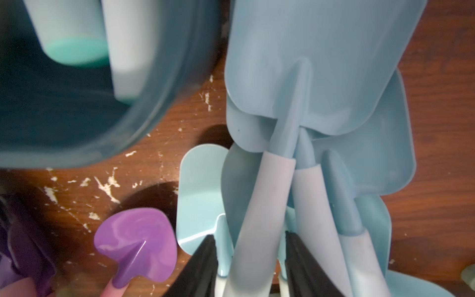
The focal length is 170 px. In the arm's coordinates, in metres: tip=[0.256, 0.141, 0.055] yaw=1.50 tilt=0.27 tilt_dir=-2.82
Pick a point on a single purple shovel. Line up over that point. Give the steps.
Single purple shovel: at (136, 239)
Spot straight below the gripper: (251, 208)
Offset right in the image ≈ -0.105 m
Offset up in the image ≈ -0.038 m
Image right, in the arm's axes = (cos(yaw), sin(yaw)) = (cos(1.50), sin(1.50)) = (0.071, 0.997)
Image up, in the arm's axes = (-sin(yaw), cos(yaw)) = (-0.997, 0.071)
Move = offset right × image right + offset up × image up = -0.105 × (0.071, 0.997) + (-0.038) × (-0.997, 0.071) = (0.030, -0.107) m
Target = tip + move = (0.256, 0.141) + (0.030, -0.107) = (0.286, 0.034) m
Distance to move = √(0.030² + (-0.107)²) = 0.111 m
Lined up to begin with (within 0.02 m)? 0.111 ≥ 0.02, so no
